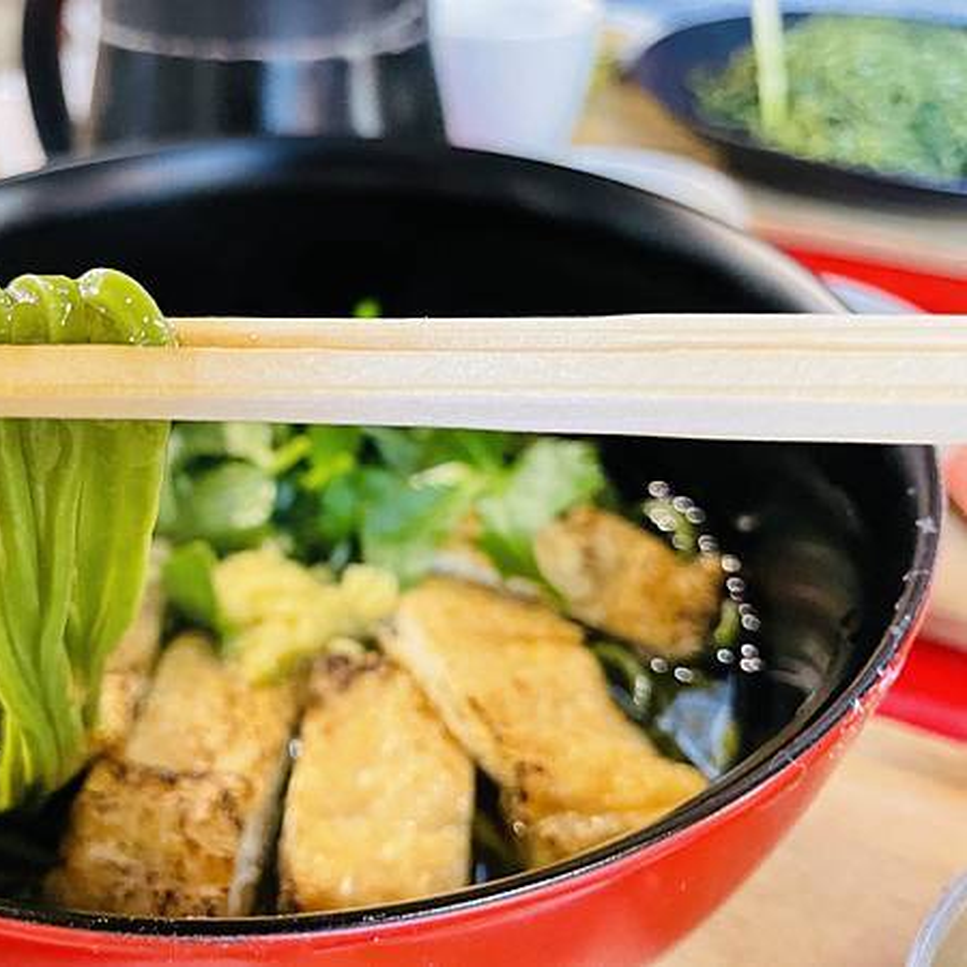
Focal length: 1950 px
the fried tofu slice at (533, 716) range from camera (cm): 29
